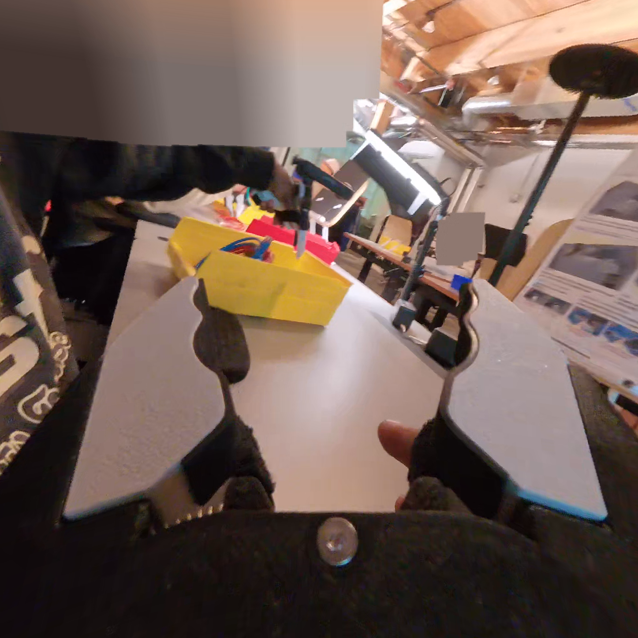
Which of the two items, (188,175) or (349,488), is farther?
(188,175)

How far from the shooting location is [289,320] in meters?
0.660

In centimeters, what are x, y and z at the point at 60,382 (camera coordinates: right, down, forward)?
(-22.0, 5.1, 32.3)

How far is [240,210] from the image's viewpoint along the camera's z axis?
1.494 metres

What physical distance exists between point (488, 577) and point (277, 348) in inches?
20.04

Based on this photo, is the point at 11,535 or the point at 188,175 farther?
the point at 188,175

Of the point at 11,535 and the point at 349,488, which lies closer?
the point at 11,535

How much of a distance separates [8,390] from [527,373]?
0.344m

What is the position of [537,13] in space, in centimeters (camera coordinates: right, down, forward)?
(221.4, -309.7, 325.8)

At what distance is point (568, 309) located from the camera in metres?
0.570

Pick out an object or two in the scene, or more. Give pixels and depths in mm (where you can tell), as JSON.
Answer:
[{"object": "open yellow plastic bin", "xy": [275, 292], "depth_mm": 608}, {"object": "red plastic bin", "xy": [316, 242]}]

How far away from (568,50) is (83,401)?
6.766ft

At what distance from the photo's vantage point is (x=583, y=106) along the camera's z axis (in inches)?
57.68

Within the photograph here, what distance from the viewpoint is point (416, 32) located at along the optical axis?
4.432 m

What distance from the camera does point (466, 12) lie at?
3.649 meters

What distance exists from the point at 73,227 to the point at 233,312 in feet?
2.504

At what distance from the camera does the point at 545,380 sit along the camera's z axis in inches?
3.13

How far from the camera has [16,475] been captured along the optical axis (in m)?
0.066
